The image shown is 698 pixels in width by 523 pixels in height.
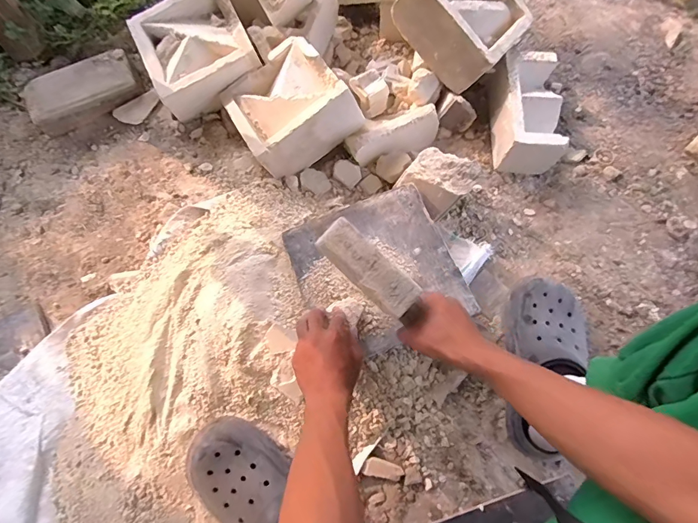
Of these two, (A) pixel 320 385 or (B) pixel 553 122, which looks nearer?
(A) pixel 320 385

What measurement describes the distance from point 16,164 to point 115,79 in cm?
26.1

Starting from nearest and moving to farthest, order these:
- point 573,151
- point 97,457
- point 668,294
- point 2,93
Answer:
point 97,457
point 668,294
point 573,151
point 2,93

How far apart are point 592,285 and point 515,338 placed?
0.19 metres

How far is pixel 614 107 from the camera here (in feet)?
2.68

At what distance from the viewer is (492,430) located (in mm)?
634

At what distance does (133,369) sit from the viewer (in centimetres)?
61.5

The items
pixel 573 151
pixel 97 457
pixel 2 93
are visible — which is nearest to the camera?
pixel 97 457

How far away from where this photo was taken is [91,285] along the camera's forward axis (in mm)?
735

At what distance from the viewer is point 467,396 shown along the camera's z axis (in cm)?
64.6

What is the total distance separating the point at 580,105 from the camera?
82.1 centimetres

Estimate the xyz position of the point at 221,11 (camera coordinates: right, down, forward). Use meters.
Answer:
(-0.253, -0.495, 0.807)

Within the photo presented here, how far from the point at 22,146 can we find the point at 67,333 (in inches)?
16.40

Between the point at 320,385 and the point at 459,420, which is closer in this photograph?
the point at 320,385

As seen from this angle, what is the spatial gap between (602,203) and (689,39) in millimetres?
523

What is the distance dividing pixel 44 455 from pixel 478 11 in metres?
1.00

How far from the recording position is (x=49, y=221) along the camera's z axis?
76.8 centimetres

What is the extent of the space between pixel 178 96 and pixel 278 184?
0.25 metres

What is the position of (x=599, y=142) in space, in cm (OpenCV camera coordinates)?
(48.2, -22.9, 78.4)

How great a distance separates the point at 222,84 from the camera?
76.0 cm

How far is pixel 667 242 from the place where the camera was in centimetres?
72.3

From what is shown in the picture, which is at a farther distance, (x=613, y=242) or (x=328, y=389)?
(x=613, y=242)

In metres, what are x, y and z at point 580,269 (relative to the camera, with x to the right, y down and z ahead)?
(0.405, 0.014, 0.712)
